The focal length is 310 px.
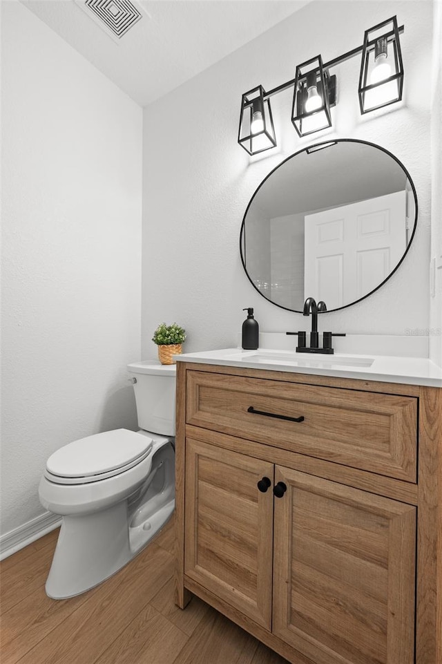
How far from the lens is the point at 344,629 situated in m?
0.76

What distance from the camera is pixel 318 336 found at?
4.40ft

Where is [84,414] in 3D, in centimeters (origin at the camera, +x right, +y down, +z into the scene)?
(-76, 46, 174)

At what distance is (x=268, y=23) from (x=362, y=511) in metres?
2.07

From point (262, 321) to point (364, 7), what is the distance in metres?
1.35

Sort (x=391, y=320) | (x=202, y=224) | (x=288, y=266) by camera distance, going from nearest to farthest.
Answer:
(x=391, y=320) → (x=288, y=266) → (x=202, y=224)

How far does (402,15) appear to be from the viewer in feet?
3.88

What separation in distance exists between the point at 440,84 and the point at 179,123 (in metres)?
1.41

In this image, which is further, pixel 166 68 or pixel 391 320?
pixel 166 68

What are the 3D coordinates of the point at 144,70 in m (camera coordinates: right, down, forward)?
(-0.44, -1.50, 1.78)

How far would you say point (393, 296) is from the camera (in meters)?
1.20

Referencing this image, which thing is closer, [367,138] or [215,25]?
[367,138]

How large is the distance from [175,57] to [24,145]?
944 mm

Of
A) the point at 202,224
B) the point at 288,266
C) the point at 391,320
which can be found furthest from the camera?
the point at 202,224

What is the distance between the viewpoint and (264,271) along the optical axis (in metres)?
1.51

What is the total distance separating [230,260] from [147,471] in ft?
3.58

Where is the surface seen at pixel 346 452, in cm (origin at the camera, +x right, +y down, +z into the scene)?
(31, 29, 76)

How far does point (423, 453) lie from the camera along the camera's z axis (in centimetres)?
66

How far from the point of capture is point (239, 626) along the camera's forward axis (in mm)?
1012

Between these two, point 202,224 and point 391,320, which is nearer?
point 391,320

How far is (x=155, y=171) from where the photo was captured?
2010 millimetres

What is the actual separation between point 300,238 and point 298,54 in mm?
847

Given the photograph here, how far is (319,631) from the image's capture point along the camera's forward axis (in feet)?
2.63
